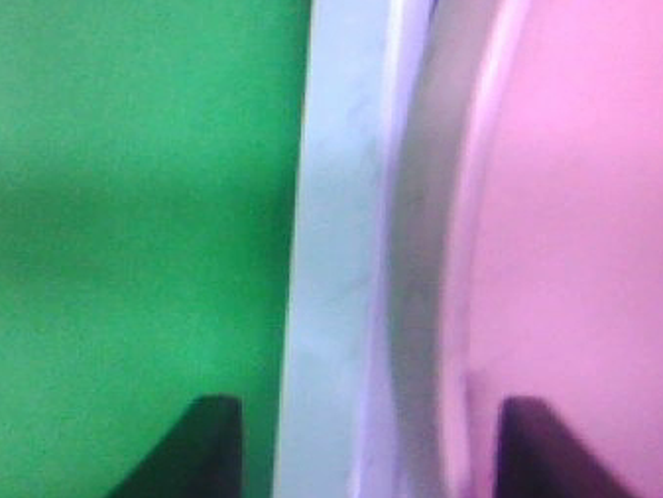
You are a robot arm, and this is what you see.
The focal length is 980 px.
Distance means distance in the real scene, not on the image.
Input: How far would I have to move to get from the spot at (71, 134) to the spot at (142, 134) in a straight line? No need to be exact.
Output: 1 centimeter.
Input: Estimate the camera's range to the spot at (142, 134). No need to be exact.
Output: 15 centimeters.
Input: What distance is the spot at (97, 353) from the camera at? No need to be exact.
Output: 16 centimeters.
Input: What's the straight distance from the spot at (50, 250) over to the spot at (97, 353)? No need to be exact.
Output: 2 centimeters.
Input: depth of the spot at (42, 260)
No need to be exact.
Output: 15 centimeters.
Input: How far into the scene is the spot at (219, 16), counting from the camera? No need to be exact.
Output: 15 centimeters.
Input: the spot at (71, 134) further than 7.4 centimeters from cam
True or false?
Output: True.
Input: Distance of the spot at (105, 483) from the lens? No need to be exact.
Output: 16 centimeters.
